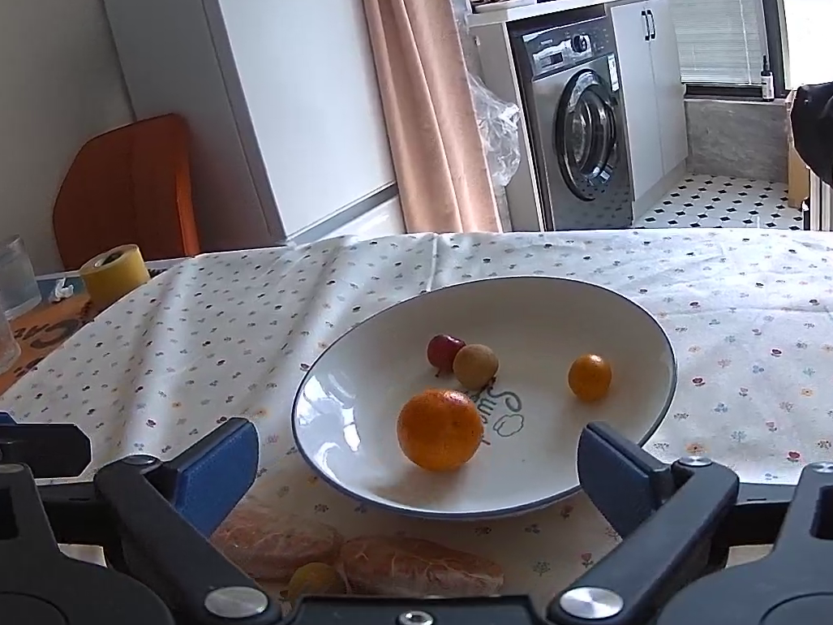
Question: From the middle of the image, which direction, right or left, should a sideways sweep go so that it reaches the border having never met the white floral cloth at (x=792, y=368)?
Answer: Left

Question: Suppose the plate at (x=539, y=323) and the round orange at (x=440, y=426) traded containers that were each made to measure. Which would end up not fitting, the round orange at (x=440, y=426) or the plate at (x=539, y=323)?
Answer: The plate

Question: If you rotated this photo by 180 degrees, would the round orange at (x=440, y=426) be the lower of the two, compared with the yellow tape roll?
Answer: No

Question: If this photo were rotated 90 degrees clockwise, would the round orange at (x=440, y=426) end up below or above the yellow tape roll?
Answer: Below

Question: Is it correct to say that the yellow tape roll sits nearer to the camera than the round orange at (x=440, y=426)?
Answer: No

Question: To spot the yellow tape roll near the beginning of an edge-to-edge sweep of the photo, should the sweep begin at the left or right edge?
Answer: Left

